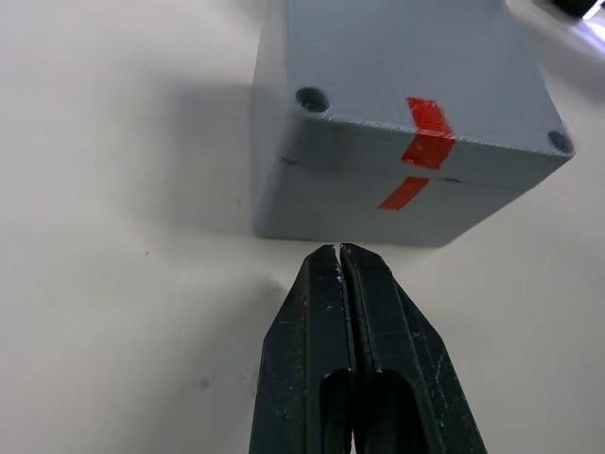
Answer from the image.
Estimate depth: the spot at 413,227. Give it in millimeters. 119 mm.
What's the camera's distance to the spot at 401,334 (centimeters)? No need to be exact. 6 cm.
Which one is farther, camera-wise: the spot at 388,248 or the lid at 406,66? The spot at 388,248.
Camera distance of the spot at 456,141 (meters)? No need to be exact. 0.08 m.
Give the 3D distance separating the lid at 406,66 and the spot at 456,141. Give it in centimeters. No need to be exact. 2 cm.
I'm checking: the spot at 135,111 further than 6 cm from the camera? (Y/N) Y.
